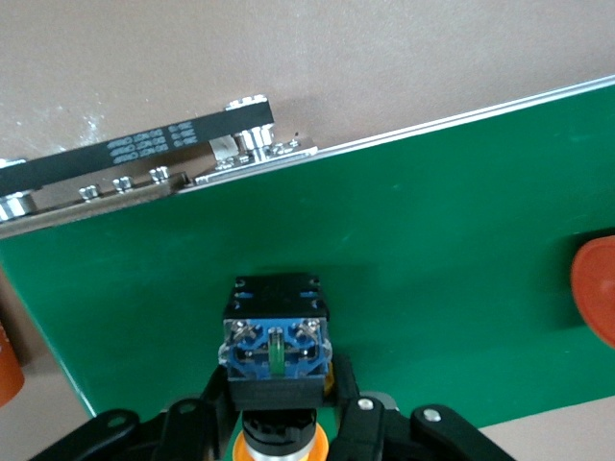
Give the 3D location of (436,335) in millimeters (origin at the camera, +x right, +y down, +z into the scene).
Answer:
(55, 44, 162)

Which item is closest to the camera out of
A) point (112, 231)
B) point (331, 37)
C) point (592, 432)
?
point (112, 231)

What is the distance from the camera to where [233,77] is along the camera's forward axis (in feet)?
0.620

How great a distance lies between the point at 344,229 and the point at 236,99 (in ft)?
0.321

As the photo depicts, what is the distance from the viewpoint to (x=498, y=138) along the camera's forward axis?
0.136 metres

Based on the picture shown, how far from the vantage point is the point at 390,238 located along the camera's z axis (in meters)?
0.147

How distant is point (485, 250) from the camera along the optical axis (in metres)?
0.150

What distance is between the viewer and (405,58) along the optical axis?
0.628 ft

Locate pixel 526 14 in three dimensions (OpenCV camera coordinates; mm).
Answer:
(110, -112, 189)

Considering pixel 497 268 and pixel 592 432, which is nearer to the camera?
pixel 497 268

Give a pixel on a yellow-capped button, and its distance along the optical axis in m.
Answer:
(320,447), 0.145 m

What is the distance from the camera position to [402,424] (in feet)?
0.371

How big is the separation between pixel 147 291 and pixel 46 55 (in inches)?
5.13

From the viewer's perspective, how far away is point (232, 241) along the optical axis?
14.5cm

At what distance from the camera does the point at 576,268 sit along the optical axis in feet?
0.497

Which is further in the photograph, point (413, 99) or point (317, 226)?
point (413, 99)

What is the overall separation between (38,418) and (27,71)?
0.219 metres

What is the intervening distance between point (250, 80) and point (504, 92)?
0.137 m
